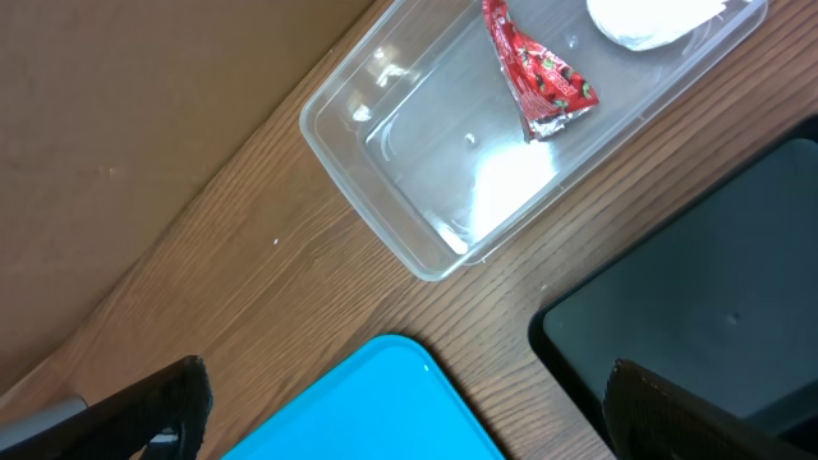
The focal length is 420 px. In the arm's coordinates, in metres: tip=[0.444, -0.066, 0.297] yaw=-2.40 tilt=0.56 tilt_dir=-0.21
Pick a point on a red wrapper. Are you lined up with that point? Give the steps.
Red wrapper: pixel (537, 70)
Spot straight below the gripper: (520, 271)
Error right in the image ≈ 0.015 m
Error up in the image ≈ 0.181 m
Image right, in the arm's axes = (cos(yaw), sin(yaw)) = (cos(-2.40), sin(-2.40)) = (-0.737, -0.675)
Image up, in the arm's axes = (-sin(yaw), cos(yaw)) = (0.675, -0.737)
Move = error right * image right + error up * image up = 0.015 * (-0.737, -0.675) + 0.181 * (0.675, -0.737) = (0.111, -0.144) m
Target = tip + move = (0.444, -0.066) + (0.111, -0.144) = (0.555, -0.210) m
Distance to move = sqrt(0.111^2 + (-0.144)^2) = 0.182 m
Lined up (within 0.02 m)? 0.182 >= 0.02, so no
